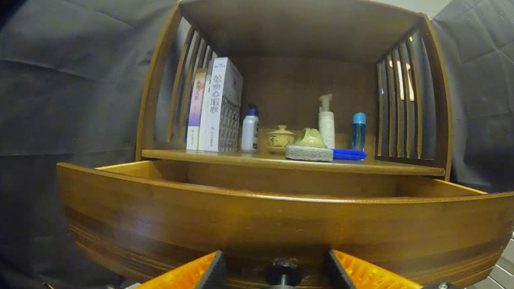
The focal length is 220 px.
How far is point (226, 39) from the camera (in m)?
0.53
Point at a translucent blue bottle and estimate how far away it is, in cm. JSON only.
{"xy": [359, 119], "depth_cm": 54.3}
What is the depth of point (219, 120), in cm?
44.9
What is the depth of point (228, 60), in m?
0.45
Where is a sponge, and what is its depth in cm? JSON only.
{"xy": [300, 152], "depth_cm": 32.7}
